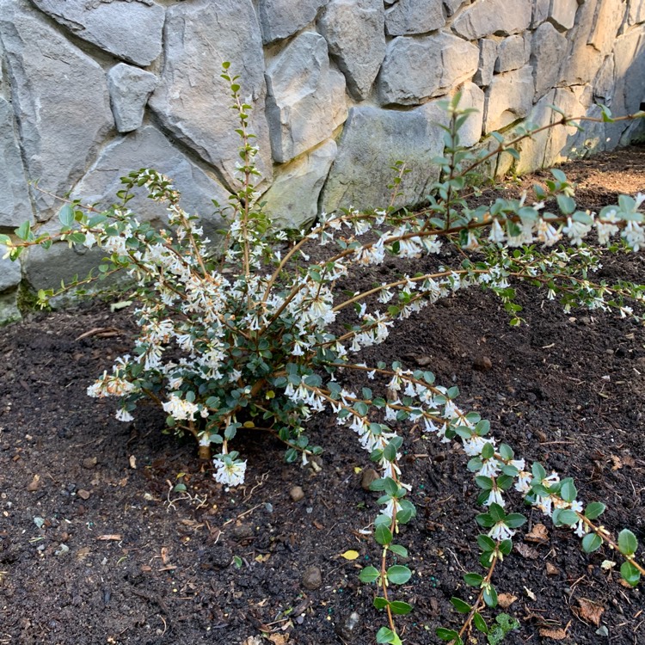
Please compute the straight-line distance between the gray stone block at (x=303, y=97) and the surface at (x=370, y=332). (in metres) Just about 0.818 metres.
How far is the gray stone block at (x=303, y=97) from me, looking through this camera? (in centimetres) Estimated at 218.8 centimetres.
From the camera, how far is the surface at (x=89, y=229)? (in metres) Close to 1.462 metres.
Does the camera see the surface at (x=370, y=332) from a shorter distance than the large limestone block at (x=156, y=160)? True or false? True.
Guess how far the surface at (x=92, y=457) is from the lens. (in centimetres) 166.6 centimetres.
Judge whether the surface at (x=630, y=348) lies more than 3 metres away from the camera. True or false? False.
